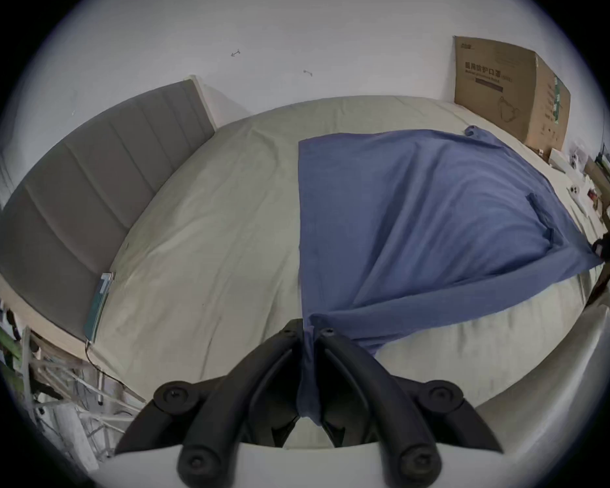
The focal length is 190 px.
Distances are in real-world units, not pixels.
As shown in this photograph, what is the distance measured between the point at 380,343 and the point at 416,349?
0.04 m

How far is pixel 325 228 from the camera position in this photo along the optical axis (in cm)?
21.1

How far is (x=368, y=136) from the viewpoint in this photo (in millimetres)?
339

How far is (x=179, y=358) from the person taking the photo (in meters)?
0.14

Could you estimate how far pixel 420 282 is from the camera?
14.3cm

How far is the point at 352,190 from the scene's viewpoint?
24.2 centimetres

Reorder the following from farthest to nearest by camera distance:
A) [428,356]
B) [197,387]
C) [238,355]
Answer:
[238,355]
[428,356]
[197,387]

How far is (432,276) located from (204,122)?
42.80 inches

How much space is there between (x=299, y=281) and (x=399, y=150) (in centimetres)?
28.4

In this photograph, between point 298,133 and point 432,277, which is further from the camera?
point 298,133

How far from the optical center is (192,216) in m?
0.30

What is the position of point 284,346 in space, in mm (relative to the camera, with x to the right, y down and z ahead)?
(-10, 48, 78)

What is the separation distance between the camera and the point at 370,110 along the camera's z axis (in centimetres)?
52.2

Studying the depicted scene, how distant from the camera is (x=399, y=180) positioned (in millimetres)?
230

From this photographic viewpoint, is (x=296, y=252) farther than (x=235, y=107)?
No

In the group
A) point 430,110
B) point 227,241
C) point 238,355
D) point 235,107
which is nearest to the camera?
point 238,355

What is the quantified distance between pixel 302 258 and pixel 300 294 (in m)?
0.04

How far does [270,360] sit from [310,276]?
4.46 inches

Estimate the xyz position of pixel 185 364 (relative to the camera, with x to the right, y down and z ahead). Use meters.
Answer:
(-0.122, 0.123, 0.138)

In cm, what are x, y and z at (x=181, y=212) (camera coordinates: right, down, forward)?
(-24.9, -6.3, 32.0)

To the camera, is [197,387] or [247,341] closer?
[197,387]

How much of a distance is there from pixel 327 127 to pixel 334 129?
3.1 cm

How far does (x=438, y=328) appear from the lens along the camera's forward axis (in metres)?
0.12
